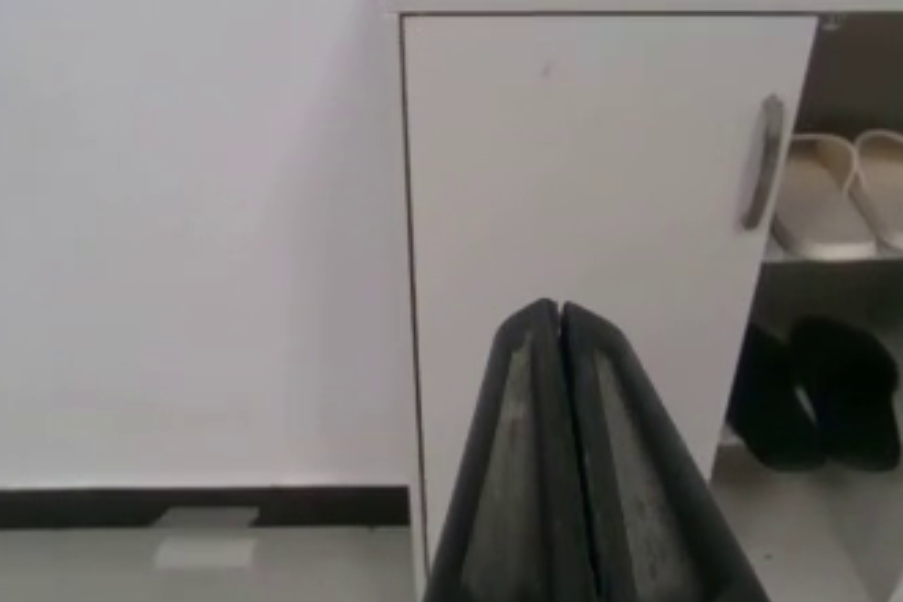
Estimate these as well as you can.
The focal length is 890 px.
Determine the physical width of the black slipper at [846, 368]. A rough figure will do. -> About 8 cm across.
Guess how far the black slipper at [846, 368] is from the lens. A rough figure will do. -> About 85 cm.
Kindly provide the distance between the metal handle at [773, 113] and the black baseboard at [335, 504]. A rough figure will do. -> 77 cm
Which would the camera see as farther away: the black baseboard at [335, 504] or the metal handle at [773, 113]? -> Farther: the black baseboard
